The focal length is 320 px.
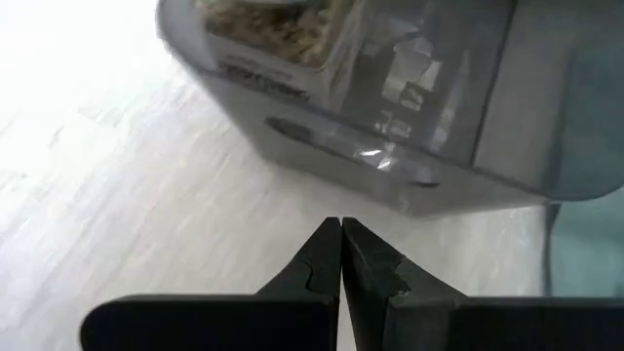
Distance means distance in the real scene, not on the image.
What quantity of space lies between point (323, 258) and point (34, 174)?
173 mm

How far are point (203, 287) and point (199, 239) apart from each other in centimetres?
2.3

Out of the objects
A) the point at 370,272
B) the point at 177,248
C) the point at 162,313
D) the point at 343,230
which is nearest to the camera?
the point at 162,313

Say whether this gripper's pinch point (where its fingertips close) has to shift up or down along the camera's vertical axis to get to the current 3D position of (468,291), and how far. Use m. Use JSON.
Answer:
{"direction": "down", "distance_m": 0.034}

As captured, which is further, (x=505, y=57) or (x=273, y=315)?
(x=505, y=57)

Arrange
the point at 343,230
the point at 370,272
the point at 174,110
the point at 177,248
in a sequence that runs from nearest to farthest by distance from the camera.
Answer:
the point at 370,272 → the point at 343,230 → the point at 177,248 → the point at 174,110

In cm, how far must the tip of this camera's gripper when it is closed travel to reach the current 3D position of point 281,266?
5.6

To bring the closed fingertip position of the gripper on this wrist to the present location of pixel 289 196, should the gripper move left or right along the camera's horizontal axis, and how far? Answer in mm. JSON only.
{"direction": "left", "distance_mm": 23}

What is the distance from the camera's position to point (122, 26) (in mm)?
189

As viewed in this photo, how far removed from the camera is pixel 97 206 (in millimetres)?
159

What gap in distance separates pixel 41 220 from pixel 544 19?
30.9 centimetres

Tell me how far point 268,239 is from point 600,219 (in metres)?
0.16

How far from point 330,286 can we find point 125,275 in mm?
132

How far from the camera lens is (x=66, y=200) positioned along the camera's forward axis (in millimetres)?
159

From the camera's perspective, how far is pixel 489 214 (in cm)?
16.0

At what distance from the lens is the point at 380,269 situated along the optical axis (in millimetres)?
68

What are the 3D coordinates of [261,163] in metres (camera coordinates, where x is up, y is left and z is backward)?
(0.008, 0.028, -0.167)

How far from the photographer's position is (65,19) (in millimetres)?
189

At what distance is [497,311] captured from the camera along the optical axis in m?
0.03

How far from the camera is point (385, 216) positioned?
0.523 feet

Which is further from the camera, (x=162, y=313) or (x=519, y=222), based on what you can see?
(x=519, y=222)

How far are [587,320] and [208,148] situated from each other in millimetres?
163

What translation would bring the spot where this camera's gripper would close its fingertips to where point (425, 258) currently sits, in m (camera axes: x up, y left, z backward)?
(-0.020, -0.044, -0.043)

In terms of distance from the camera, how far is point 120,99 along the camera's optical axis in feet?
0.57

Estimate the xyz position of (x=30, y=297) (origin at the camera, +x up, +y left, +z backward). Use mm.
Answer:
(-56, 132, -146)

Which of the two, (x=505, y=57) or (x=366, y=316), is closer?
(x=366, y=316)

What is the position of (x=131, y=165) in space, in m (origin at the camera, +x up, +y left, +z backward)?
(0.007, 0.096, -0.165)
